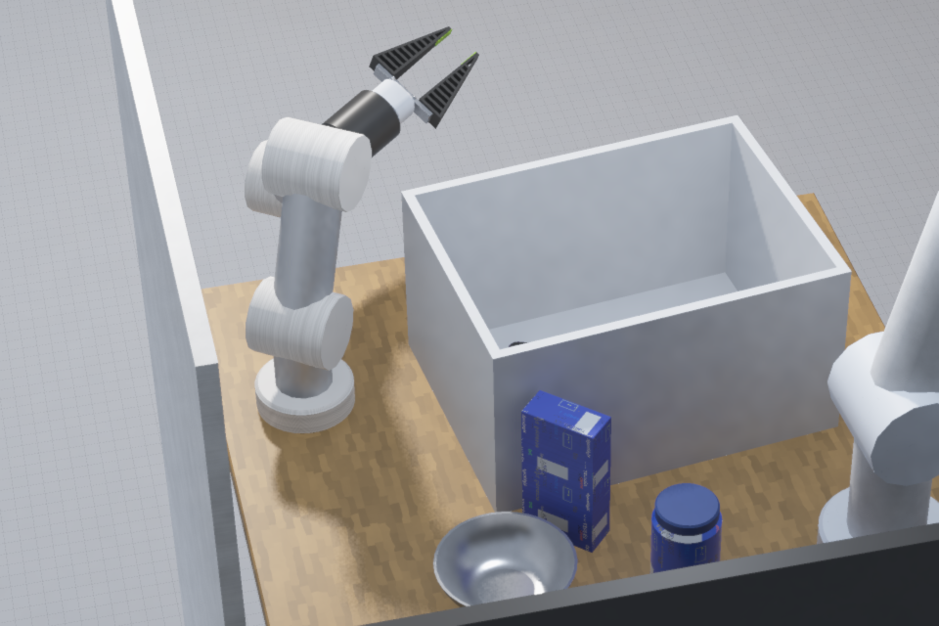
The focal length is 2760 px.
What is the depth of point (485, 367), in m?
2.84
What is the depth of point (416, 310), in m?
3.09
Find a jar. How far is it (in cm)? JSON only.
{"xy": [685, 528], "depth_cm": 276.1}
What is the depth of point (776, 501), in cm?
295.3
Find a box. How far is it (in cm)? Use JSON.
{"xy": [567, 468], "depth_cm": 284.0}
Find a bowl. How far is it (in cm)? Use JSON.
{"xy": [504, 558], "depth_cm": 288.6}
